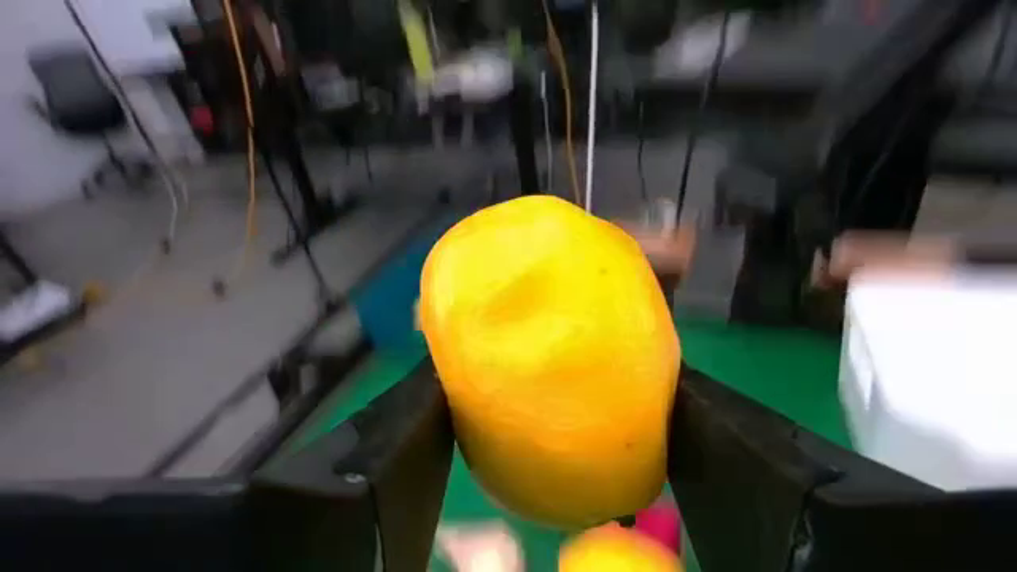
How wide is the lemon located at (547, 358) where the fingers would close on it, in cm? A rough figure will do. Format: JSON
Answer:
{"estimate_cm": 4}
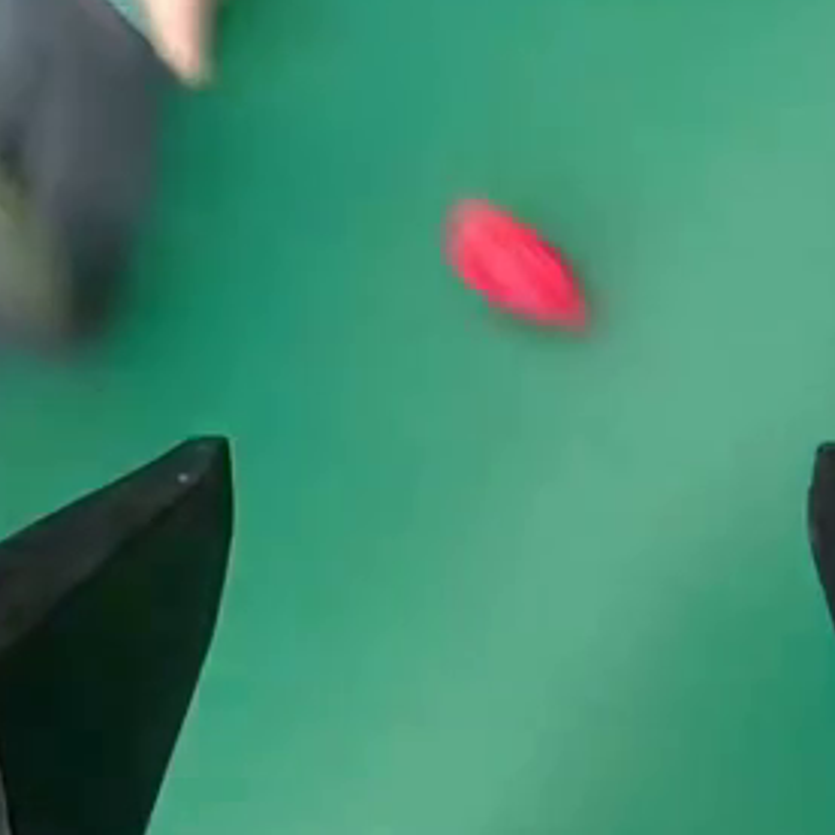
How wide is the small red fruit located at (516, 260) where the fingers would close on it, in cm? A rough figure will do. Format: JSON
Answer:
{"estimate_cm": 2}
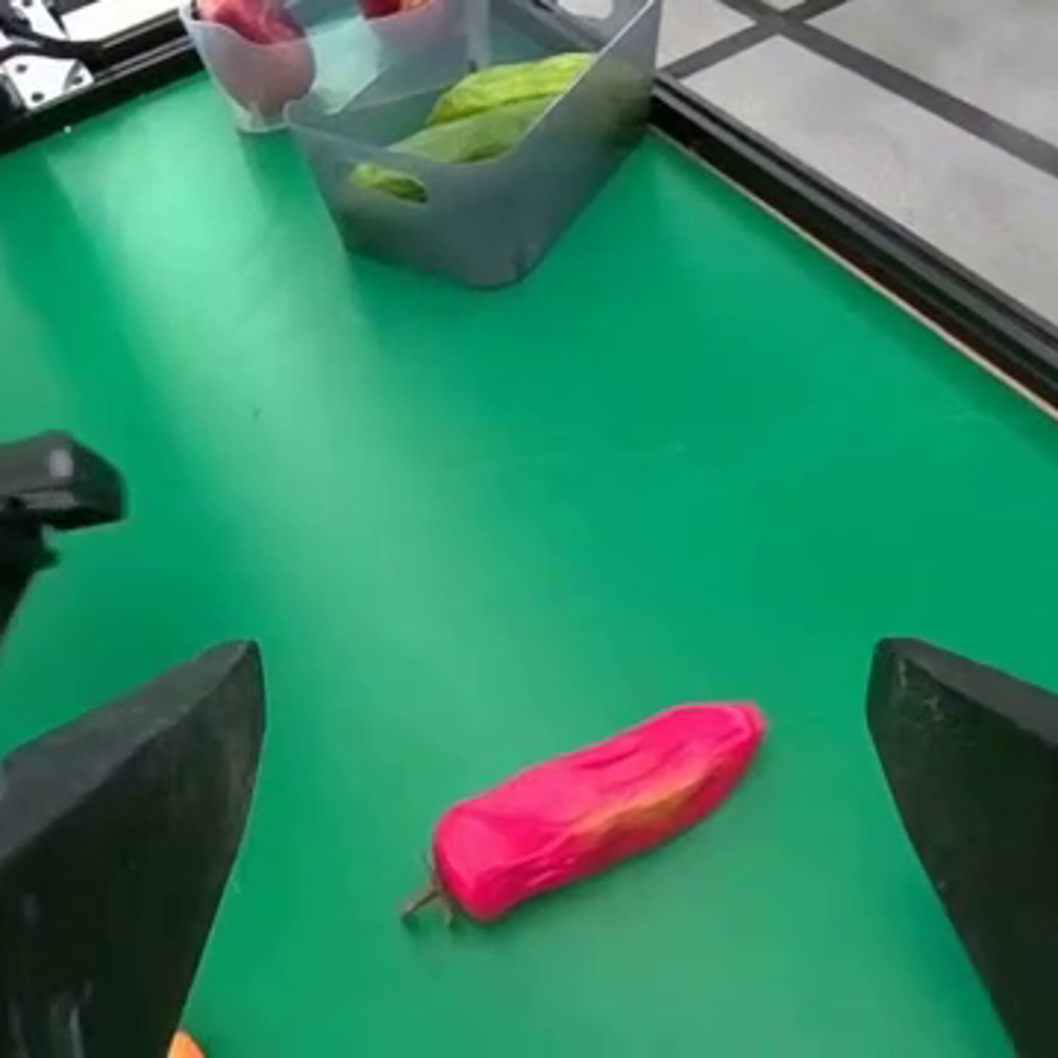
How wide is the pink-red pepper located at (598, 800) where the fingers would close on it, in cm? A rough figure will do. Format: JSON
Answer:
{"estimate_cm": 4}
